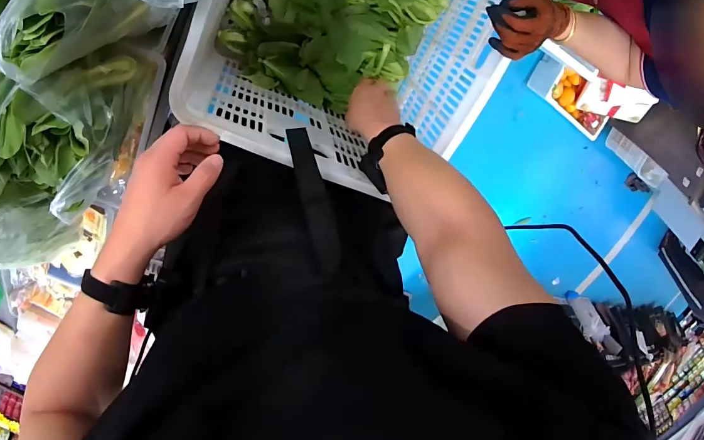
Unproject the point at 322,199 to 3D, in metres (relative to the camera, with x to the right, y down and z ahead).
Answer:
(-0.036, -0.025, 0.470)

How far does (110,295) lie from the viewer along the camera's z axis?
0.324 metres

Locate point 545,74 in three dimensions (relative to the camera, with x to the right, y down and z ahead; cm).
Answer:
(90.2, -58.8, 149.2)

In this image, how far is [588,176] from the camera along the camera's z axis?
2.078m

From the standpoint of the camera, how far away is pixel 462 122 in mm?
555

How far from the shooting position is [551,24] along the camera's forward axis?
424 millimetres

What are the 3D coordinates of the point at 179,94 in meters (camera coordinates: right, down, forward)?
(-0.227, -0.162, 0.452)

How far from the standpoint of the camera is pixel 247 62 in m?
0.688

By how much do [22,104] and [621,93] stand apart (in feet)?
6.355

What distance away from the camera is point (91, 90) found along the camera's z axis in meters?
0.356

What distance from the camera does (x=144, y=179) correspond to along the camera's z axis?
1.096ft

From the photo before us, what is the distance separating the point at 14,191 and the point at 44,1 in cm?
29.4

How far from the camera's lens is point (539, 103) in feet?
5.442

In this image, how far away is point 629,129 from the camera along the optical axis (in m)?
1.678

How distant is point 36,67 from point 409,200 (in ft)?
1.436
